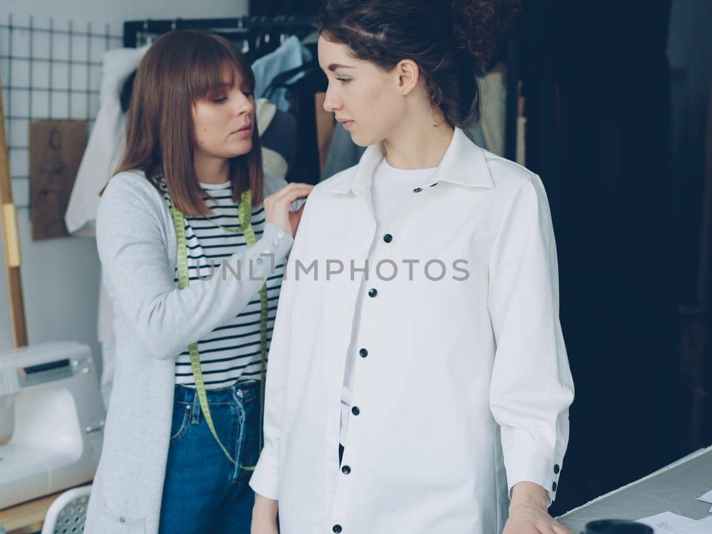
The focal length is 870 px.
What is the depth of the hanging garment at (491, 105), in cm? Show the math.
Edges: (494, 67), (498, 155)
Real size ≈ 23.7 cm
Size in the image = √((498 − 494)² + (155 − 67)²) = 88 px
Distance from the camera = focal length × real size / size in the image = 870 × 23.7 / 88 = 234.3 cm
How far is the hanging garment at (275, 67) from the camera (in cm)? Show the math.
Edges: (294, 35), (264, 98)
Real size ≈ 19.3 cm
Size in the image = √((294 − 264)² + (98 − 35)²) = 70 px
Distance from the camera = focal length × real size / size in the image = 870 × 19.3 / 70 = 239.9 cm
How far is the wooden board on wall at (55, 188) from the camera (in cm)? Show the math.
Edges: (58, 119), (58, 239)
Real size ≈ 35.8 cm
Size in the image = 239 − 119 = 120 px
Distance from the camera = focal length × real size / size in the image = 870 × 35.8 / 120 = 259.5 cm
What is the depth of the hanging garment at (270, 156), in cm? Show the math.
Edges: (265, 98), (277, 178)
Real size ≈ 21.8 cm
Size in the image = √((277 − 265)² + (178 − 98)²) = 81 px
Distance from the camera = focal length × real size / size in the image = 870 × 21.8 / 81 = 234.1 cm
